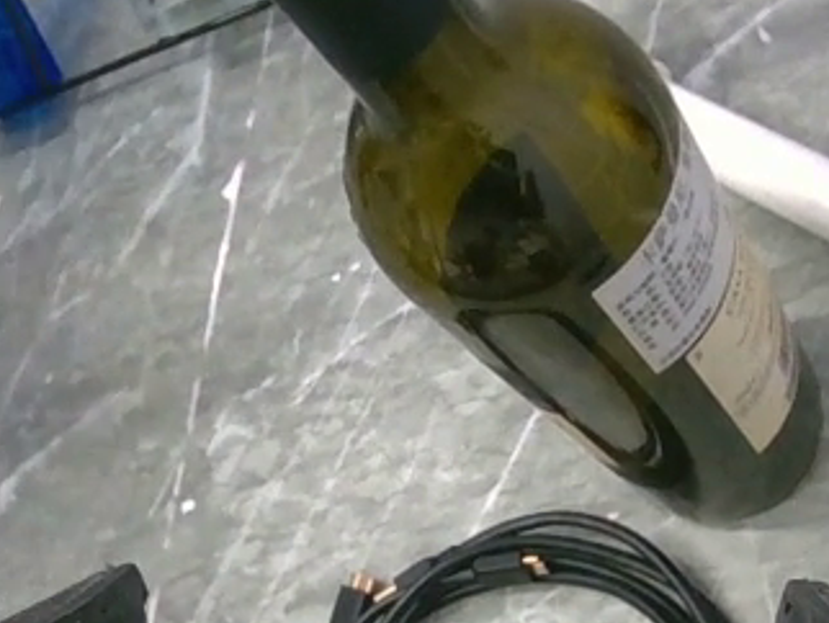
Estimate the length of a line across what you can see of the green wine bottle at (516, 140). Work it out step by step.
Actual span ≈ 7.0 cm
Endpoints: (360, 233), (650, 61)
Apparent span = √((650 - 360)² + (233 - 61)²) = 337 px
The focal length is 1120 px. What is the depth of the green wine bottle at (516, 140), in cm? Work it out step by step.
Depth = focal length × actual span / apparent span = 1120 × 7.0 / 337 = 23.3 cm
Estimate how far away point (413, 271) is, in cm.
23.9
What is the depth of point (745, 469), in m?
0.344
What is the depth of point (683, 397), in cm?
28.9
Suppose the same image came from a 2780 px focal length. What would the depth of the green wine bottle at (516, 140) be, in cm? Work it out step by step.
Depth = focal length × actual span / apparent span = 2780 × 7.0 / 337 = 57.7 cm
